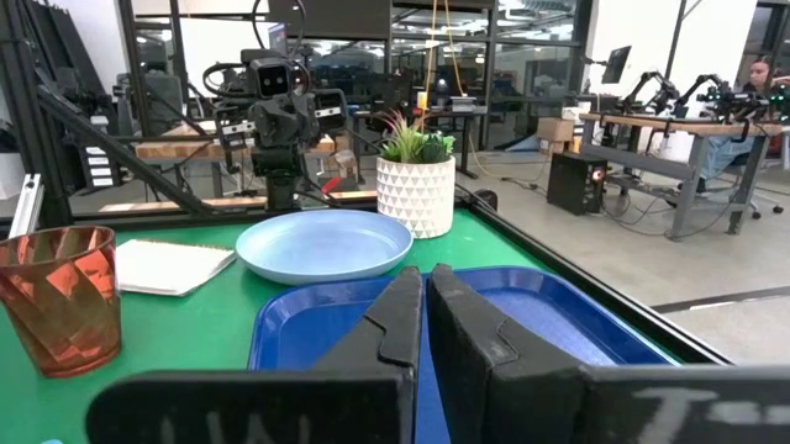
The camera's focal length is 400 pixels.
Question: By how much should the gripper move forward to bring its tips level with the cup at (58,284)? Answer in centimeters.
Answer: About 17.9 cm

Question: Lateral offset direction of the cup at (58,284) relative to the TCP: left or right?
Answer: Left

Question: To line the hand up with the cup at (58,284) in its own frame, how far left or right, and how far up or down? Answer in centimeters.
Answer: 27.4 cm left; 10.3 cm down

